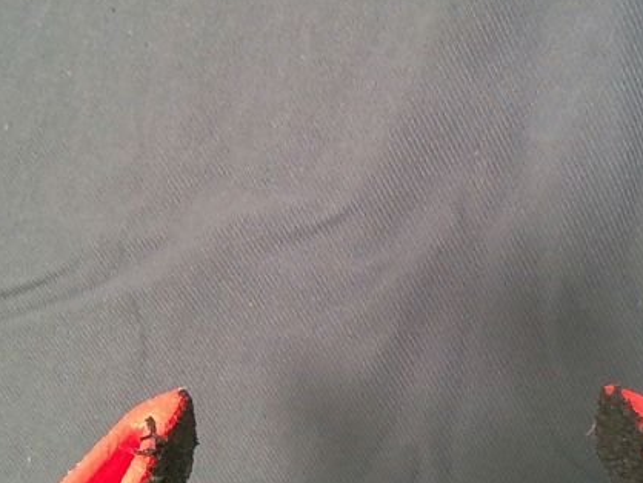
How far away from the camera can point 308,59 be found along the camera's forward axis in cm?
14.4

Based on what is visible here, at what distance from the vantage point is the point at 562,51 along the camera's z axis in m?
0.137

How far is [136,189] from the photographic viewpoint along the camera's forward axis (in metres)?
0.152

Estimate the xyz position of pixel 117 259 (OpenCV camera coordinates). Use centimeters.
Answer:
(-5.3, 0.5, 15.5)

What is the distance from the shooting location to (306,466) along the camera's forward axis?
15.7 cm

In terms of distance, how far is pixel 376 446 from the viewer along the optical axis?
155 millimetres

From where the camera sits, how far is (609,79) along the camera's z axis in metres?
0.137

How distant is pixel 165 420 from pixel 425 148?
0.090m

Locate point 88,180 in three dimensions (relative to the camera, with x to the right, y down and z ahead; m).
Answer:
(-0.059, -0.015, 0.153)

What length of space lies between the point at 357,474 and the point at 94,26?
0.132 metres

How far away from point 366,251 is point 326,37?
2.04 inches

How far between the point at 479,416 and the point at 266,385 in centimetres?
5.6

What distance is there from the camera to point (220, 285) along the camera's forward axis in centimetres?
15.3

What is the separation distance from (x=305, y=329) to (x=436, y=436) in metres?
0.044

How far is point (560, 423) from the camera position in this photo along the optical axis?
0.148 metres

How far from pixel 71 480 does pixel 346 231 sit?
3.56 inches

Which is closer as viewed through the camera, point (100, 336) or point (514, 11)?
point (514, 11)

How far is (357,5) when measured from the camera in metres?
0.141

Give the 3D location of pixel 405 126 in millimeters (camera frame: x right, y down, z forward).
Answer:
(20, -27, 143)
